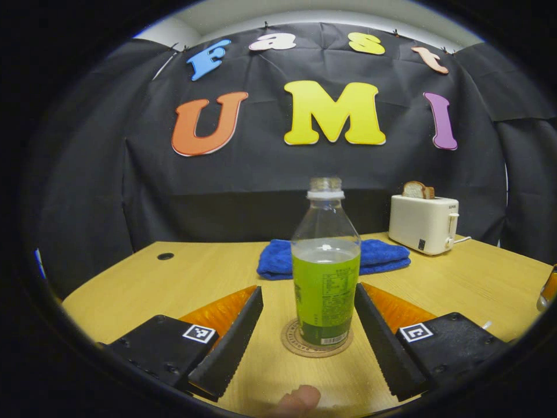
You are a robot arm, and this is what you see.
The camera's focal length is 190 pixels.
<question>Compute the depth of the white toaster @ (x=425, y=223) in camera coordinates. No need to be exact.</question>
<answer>35 cm</answer>
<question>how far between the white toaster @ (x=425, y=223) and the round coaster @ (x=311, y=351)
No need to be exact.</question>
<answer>41 cm</answer>
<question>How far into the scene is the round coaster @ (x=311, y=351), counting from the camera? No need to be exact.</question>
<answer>15 cm</answer>
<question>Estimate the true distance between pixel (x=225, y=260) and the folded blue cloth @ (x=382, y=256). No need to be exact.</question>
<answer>36 cm</answer>
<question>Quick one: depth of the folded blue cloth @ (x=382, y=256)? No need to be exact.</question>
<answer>32 cm</answer>
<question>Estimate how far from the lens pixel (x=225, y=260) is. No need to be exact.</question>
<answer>43 cm</answer>
